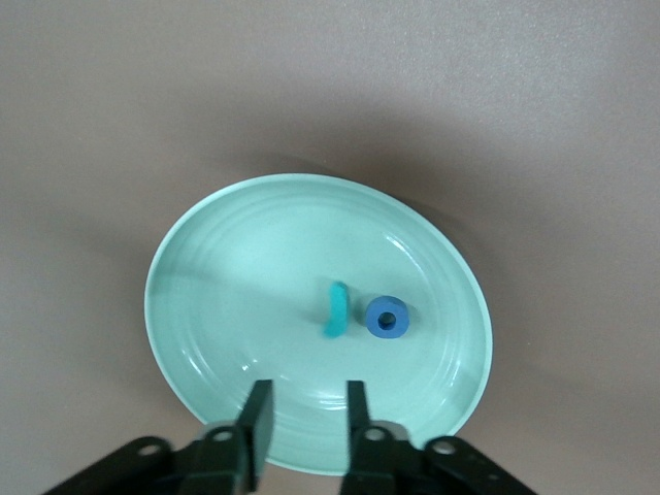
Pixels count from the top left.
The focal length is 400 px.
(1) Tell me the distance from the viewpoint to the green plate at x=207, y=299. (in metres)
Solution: 0.250 metres
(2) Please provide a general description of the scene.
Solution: A pale mint-green plate rests on a plain greyish-beige surface, holding a small curved teal object and a blue ring-shaped object with a hole in its centre. Two black gripper fingers extend into view from the bottom edge of the image.
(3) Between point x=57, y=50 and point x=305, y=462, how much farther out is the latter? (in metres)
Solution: 0.050 metres
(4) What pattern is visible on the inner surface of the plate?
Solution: The plate has faint concentric rings on its inner surface.
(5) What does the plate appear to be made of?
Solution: Glossy plastic, by appearance
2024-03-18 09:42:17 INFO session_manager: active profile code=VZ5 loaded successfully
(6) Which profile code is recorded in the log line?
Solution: The profile code recorded in the log line is VZ5.
